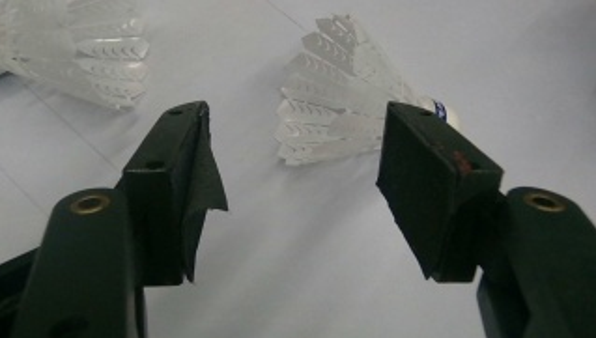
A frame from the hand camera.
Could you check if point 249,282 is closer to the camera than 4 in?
No
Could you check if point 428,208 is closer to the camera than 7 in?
Yes
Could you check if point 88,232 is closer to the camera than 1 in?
No
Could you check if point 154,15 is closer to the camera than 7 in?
No
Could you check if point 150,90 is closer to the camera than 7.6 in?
No
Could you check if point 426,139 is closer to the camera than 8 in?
Yes
